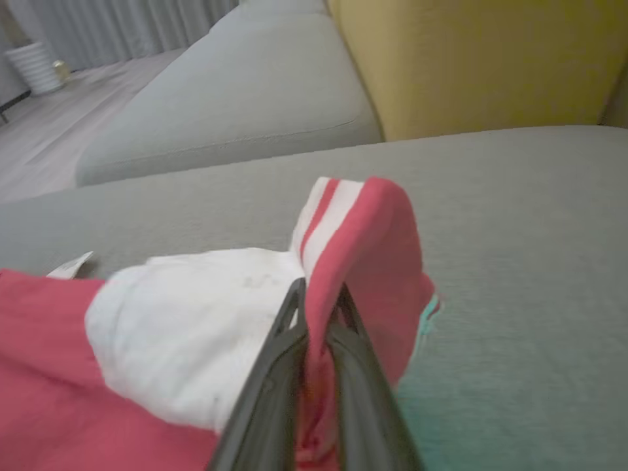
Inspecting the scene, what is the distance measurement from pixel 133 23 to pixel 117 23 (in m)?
0.164

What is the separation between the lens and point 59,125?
198.8 cm

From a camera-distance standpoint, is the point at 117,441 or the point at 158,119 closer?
the point at 117,441

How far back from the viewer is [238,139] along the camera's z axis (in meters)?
0.535

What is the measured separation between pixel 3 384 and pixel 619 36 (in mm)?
687

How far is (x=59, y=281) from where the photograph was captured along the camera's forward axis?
0.229 meters

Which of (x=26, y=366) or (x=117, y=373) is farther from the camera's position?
(x=26, y=366)

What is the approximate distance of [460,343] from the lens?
0.170 m

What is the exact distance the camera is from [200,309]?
0.397 ft

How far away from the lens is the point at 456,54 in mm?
414

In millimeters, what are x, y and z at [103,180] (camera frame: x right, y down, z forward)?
(-362, -95, 558)

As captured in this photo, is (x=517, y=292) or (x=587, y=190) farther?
(x=587, y=190)

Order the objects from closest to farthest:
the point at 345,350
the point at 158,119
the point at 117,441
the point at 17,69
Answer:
the point at 345,350 < the point at 117,441 < the point at 158,119 < the point at 17,69

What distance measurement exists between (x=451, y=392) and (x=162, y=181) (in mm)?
355

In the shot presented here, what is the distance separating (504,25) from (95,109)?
2.470 metres

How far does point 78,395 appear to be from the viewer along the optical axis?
16.3cm

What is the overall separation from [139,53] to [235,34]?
117.84 inches

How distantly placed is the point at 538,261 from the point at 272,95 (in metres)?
0.525

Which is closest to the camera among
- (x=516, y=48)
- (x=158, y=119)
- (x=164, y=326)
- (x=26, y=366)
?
(x=164, y=326)

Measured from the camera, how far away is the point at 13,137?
1.994 metres

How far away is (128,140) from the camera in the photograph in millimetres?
571

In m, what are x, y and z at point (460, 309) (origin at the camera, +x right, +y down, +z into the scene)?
(0.086, 0.043, 0.184)

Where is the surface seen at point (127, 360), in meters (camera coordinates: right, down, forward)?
(-0.073, 0.049, 0.121)
